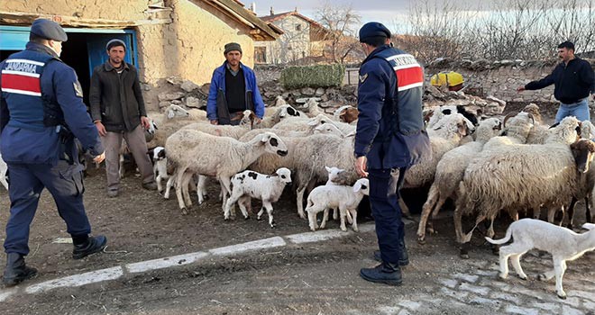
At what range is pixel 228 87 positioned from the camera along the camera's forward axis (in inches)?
295

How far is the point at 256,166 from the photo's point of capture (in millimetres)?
6441

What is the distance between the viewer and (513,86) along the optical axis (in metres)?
15.2

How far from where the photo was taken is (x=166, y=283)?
162 inches

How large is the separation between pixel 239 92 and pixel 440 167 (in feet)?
12.4

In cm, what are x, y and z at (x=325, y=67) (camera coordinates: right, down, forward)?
(85, -267, 1310)

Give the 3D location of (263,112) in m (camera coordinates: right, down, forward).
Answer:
(-0.60, -0.81, 7.79)

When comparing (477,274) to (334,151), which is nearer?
(477,274)

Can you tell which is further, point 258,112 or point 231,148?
point 258,112

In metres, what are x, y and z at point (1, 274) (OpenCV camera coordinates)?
(-2.93, 1.15, 4.34)

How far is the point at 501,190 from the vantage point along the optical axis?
4.80 metres

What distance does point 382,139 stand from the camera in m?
3.92

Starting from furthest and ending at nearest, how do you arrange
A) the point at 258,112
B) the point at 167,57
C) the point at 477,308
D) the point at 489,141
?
the point at 167,57
the point at 258,112
the point at 489,141
the point at 477,308

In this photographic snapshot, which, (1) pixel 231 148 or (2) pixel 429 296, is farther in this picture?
(1) pixel 231 148

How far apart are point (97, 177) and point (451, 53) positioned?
1693 centimetres

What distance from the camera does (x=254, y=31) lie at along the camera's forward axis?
11.5m

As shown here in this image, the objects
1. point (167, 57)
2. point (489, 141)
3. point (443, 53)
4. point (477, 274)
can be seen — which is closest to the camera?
point (477, 274)

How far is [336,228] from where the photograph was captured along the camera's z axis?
5.45 m

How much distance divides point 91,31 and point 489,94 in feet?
42.6

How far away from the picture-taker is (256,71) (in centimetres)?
2039

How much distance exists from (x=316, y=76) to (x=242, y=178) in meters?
7.93

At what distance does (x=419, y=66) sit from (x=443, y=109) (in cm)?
380

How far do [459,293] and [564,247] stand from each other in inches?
39.5
